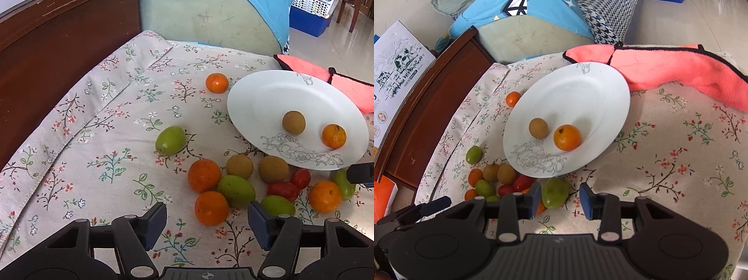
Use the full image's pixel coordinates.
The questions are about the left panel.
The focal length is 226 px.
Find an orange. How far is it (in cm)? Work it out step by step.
Location: (217, 83)
Endpoints: (205, 83), (229, 83)
Apparent size = 229 - 205 = 24 px
Physical size ~ 3.4 cm
Depth = focal length * physical size / apparent size = 226 * 3.4 / 24 = 32.0 cm
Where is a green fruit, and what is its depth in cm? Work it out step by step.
Location: (170, 140)
Endpoints: (157, 151), (184, 130)
Apparent size = sqrt((184 - 157)**2 + (151 - 130)**2) = 34 px
Physical size ~ 3.6 cm
Depth = focal length * physical size / apparent size = 226 * 3.6 / 34 = 23.9 cm
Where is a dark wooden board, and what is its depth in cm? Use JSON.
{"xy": [36, 44], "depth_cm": 18.7}
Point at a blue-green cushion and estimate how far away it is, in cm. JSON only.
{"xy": [209, 4], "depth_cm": 37.9}
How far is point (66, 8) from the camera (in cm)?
19.8
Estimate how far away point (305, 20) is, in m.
1.425
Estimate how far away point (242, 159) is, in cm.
21.6
